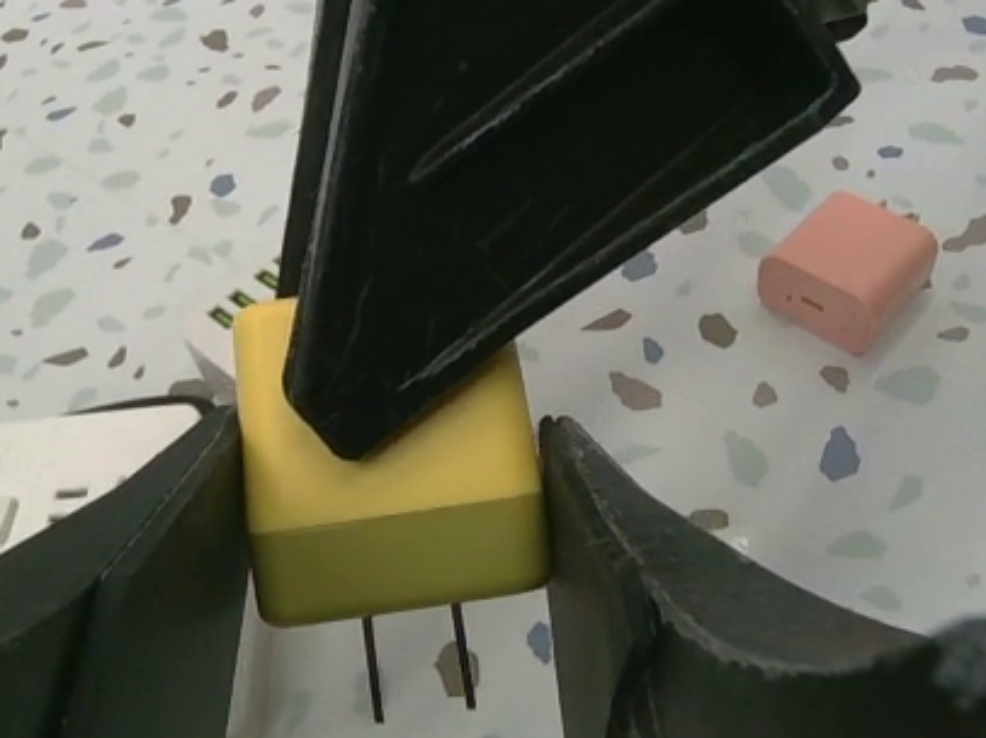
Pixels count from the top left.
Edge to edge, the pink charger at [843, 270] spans 4.2 centimeters.
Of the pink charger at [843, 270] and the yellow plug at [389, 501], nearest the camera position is the yellow plug.
